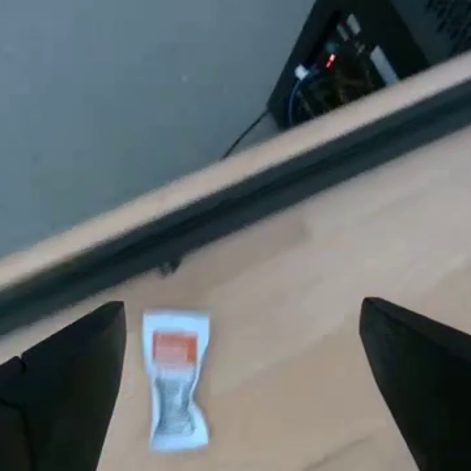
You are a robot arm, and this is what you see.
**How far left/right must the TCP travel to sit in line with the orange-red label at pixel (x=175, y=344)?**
It's 22 millimeters to the left.

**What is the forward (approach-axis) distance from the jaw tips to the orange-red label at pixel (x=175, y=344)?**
75 millimeters ahead.

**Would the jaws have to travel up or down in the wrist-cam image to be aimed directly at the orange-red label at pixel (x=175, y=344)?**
Down, in its own frame.

